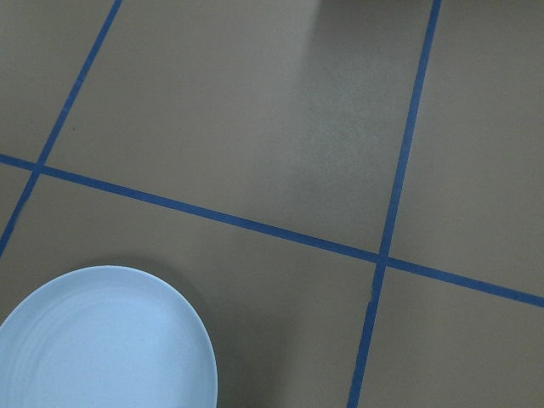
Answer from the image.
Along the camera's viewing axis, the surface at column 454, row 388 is 37.9 centimetres out.
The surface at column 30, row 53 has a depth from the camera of 50.0 centimetres.
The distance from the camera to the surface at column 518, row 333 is 39.0 centimetres.
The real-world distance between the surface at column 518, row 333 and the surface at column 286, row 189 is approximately 27.5 centimetres.
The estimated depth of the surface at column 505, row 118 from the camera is 45.4 centimetres.
